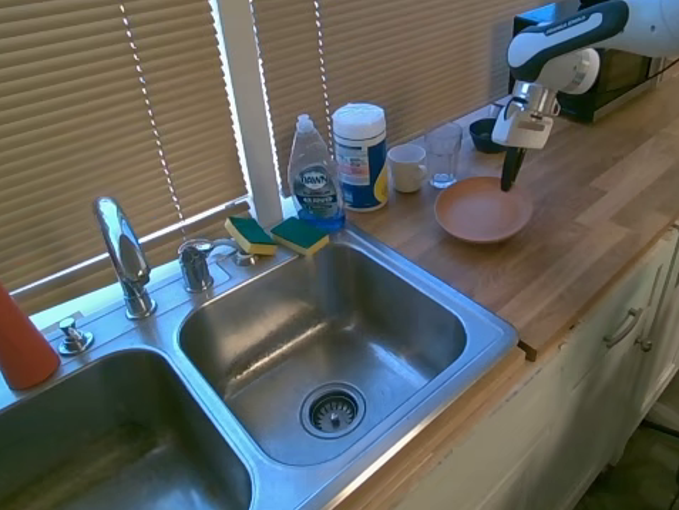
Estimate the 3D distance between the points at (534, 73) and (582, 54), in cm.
9.9
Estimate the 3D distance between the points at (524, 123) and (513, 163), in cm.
8.6
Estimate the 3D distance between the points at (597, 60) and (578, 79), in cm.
4.8
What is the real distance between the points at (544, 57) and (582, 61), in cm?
9.7
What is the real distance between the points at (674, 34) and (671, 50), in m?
0.04
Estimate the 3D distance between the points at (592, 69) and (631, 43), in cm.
16.1
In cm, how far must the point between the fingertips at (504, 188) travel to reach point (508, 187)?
1.4
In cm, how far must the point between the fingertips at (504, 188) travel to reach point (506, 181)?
2.0
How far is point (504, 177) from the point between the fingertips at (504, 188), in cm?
2.7
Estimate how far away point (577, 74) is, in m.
1.02
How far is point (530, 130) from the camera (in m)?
1.16
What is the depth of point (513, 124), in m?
1.09
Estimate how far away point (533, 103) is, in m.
1.12
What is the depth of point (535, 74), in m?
1.00
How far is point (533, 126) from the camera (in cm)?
117.0
